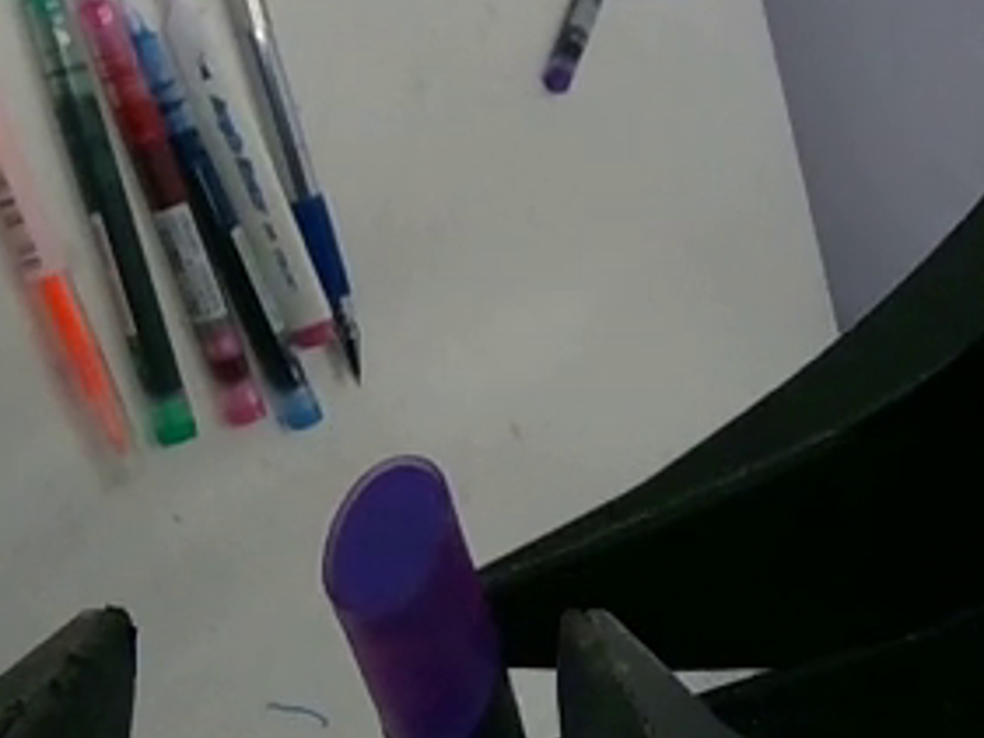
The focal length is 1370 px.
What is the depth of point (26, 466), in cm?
30.2
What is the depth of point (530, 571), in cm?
19.6
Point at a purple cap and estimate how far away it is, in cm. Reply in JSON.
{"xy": [404, 596], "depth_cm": 16.6}
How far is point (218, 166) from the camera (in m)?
0.35
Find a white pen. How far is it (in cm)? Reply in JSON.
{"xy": [250, 176], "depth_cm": 35.8}
